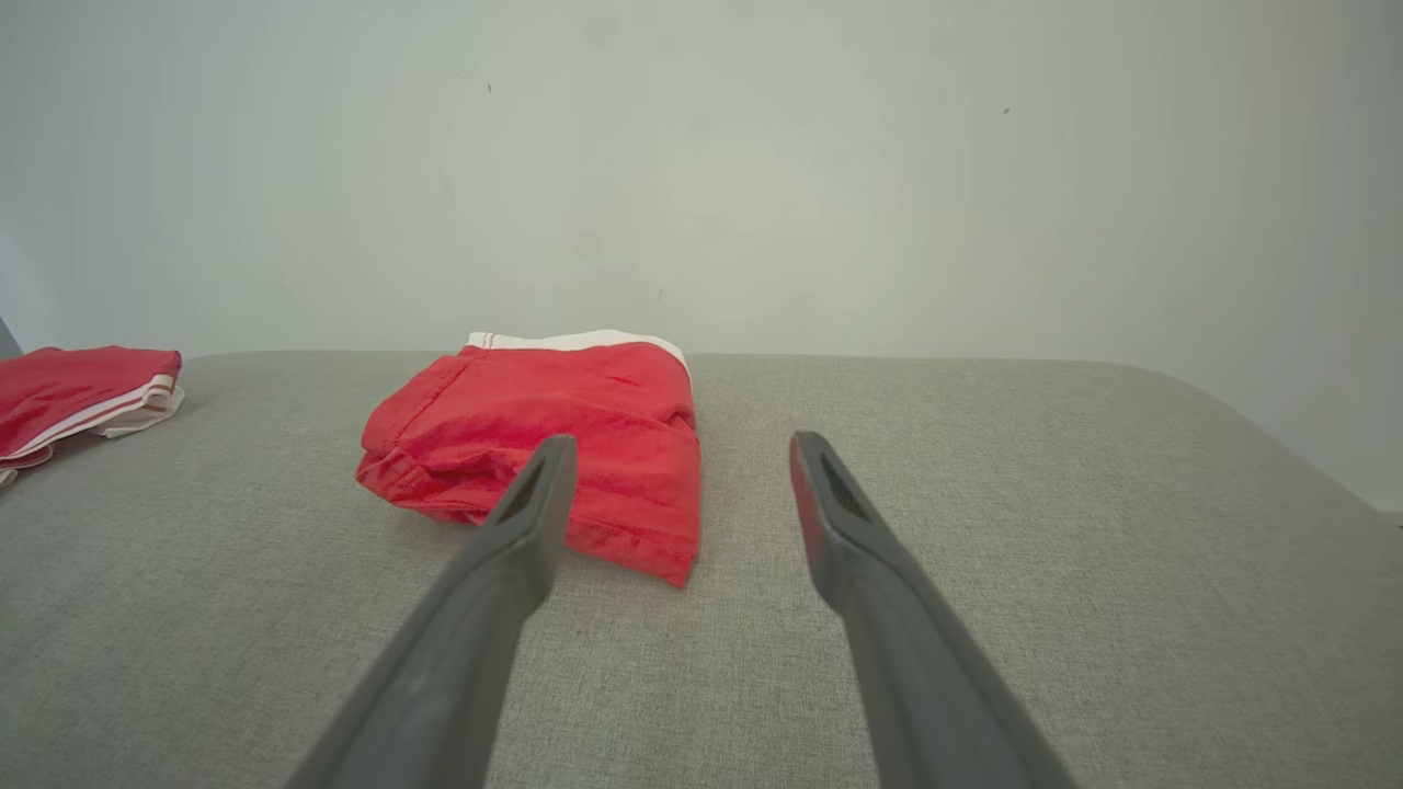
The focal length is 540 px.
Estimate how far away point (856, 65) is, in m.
0.524
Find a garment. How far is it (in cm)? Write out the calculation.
Position in the image: (596, 385)
Edges: (404, 387), (698, 471)
Size in pixels = sqrt((698 - 404)^2 + (471 - 387)^2) = 306 px
Actual size: about 15.9 cm
Distance from the camera = focal length * actual size / size in pixels = 540 * 15.9 / 306 = 28.1 cm
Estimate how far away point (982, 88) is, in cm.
51.5
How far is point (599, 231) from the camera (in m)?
0.648
